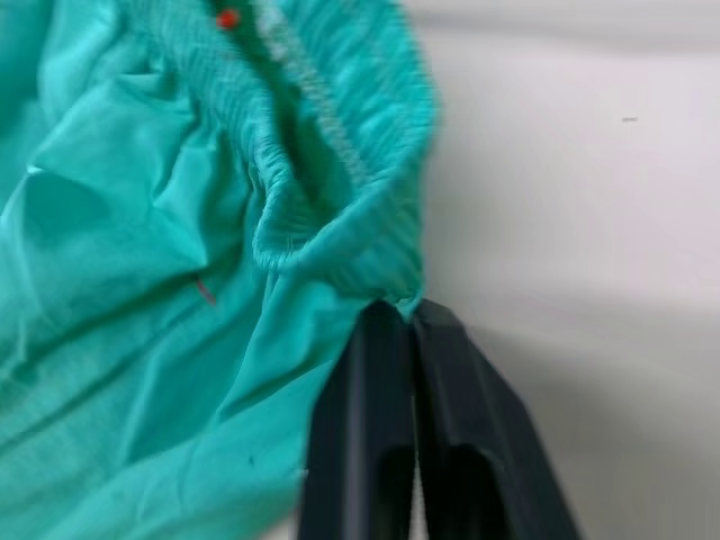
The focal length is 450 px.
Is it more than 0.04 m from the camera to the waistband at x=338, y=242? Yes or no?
yes
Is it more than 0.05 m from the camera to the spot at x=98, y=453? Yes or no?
yes
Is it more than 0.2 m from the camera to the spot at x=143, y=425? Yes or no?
no
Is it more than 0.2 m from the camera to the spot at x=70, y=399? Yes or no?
no
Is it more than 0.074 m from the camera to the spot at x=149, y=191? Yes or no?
yes
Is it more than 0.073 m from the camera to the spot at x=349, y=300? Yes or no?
yes
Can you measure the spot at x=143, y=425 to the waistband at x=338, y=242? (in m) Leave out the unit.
0.066
